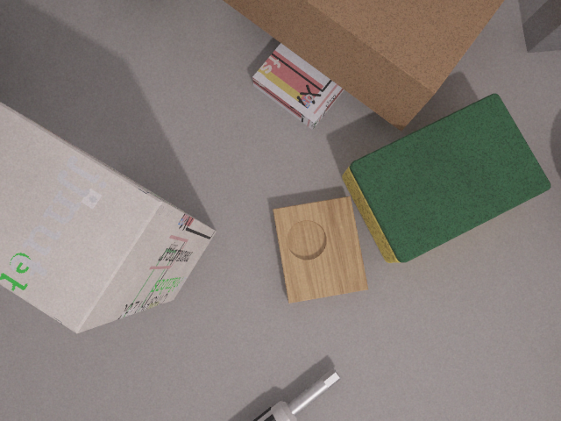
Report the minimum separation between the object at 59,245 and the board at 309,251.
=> 4.1 centimeters.
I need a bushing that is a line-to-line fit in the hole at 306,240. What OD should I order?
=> 2.7 centimeters.
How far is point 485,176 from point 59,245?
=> 23.6 centimeters.
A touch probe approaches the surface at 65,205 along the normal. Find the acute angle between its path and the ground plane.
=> 90 deg.
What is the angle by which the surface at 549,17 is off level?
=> 90 deg.
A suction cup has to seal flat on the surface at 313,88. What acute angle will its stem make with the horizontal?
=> 90 deg.
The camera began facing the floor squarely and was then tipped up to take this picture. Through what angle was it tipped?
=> 8 deg.
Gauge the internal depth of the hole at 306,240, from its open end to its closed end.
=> 0.4 centimeters.
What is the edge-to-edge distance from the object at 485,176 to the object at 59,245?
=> 9.6 centimeters.
